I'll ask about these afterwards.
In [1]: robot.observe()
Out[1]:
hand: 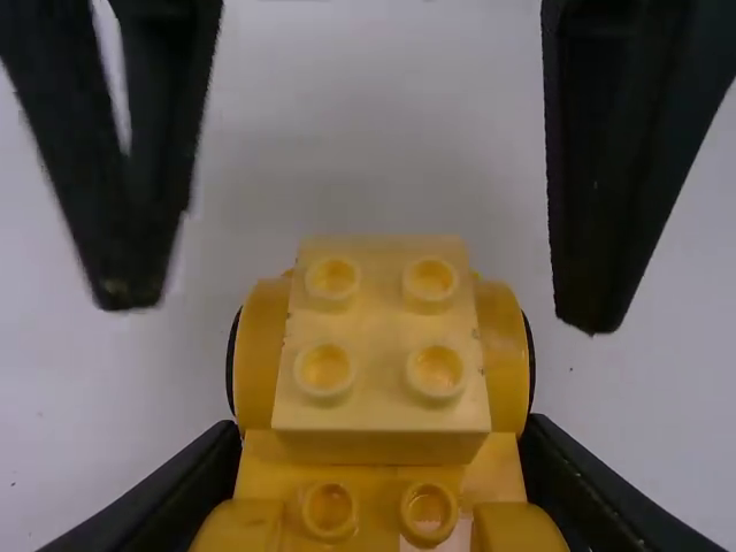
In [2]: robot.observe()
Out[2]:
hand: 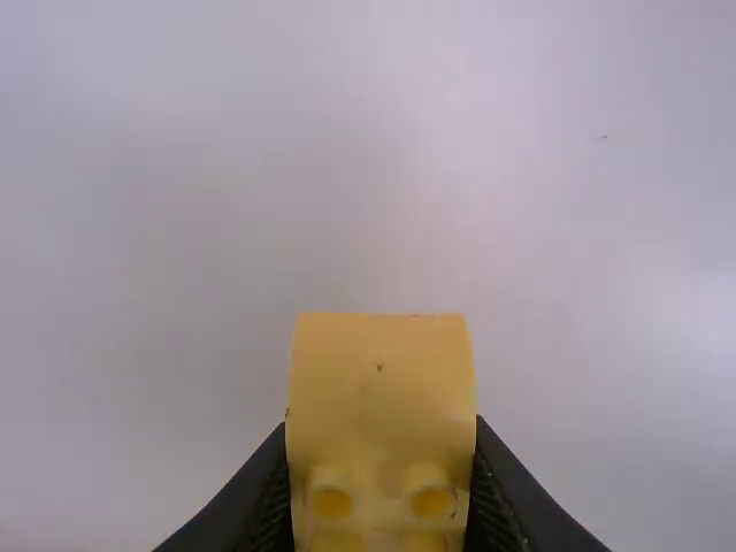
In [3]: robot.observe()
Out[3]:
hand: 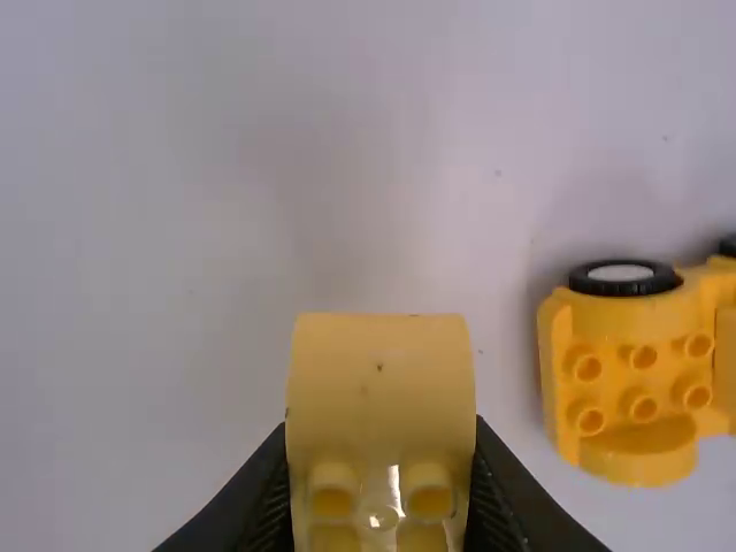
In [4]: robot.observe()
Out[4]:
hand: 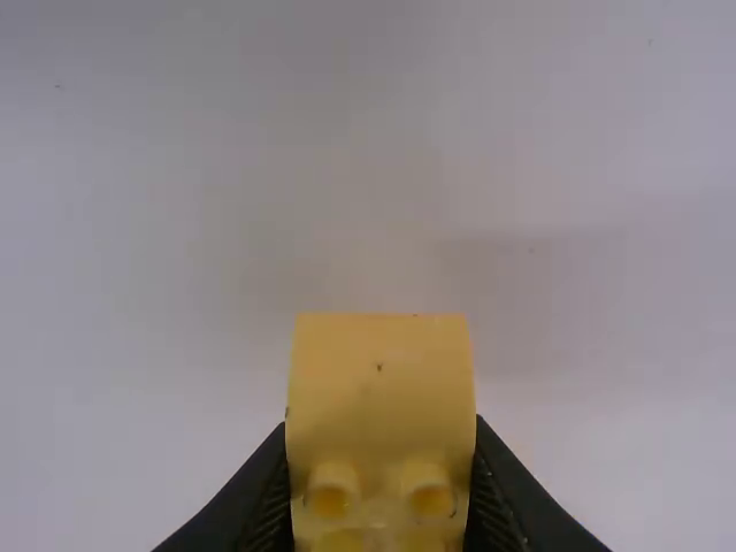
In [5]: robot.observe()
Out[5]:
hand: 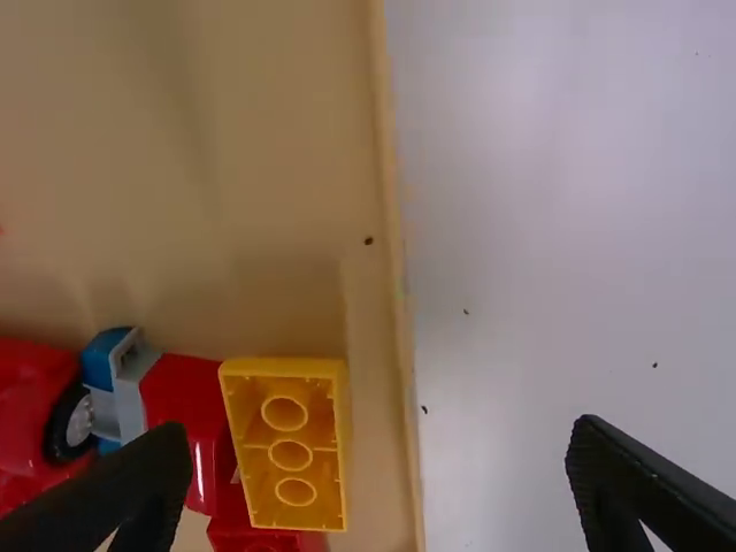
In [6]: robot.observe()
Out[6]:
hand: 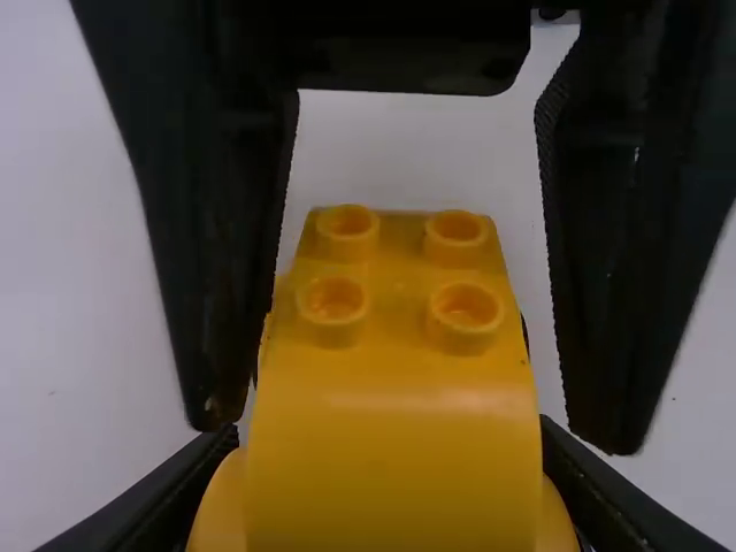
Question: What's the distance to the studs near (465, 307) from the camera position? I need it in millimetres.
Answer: 59

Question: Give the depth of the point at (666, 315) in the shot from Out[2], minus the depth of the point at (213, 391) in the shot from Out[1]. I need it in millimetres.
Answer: 62

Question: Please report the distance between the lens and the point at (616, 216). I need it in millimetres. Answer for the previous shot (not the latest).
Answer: 120

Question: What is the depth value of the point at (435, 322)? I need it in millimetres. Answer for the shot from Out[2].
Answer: 86

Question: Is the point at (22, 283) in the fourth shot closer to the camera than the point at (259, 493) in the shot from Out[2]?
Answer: No

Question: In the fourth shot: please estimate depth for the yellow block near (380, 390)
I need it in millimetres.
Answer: 78

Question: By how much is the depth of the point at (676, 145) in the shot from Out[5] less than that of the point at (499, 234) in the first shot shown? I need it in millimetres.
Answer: 35

